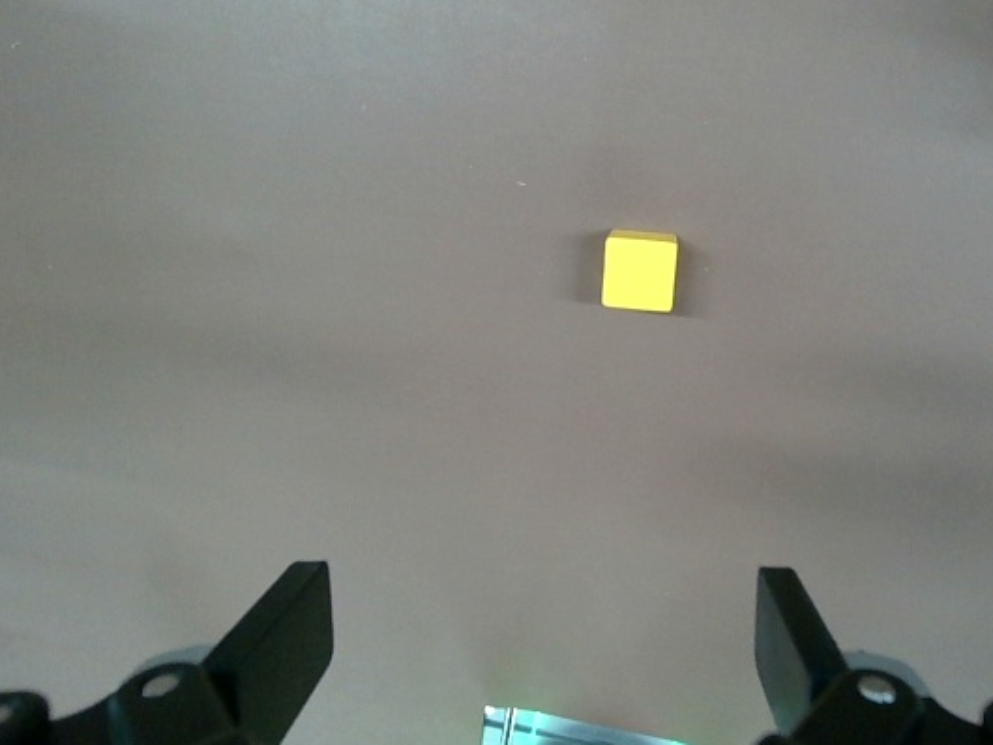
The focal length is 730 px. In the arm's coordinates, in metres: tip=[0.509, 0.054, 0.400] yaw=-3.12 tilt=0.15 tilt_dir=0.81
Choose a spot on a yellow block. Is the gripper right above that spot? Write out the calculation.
Yellow block: at (641, 257)
Going straight down, the gripper lands at: (630, 295)
Error right in the image ~ 0.009 m
Error up in the image ~ 0.028 m
Image right, in the arm's axes = (cos(yaw), sin(yaw)) = (cos(-3.12), sin(-3.12)) = (-1.000, -0.022)
Image up, in the arm's axes = (-sin(yaw), cos(yaw)) = (0.022, -1.000)
Move = error right * image right + error up * image up = 0.009 * (-1.000, -0.022) + 0.028 * (0.022, -1.000) = (-0.008, -0.028) m
New position = tip + move = (0.509, 0.054) + (-0.008, -0.028) = (0.501, 0.026) m
Distance to move = sqrt((-0.008)**2 + (-0.028)**2) = 0.029 m
Lined up (within 0.02 m)? 0.029 >= 0.02, so no
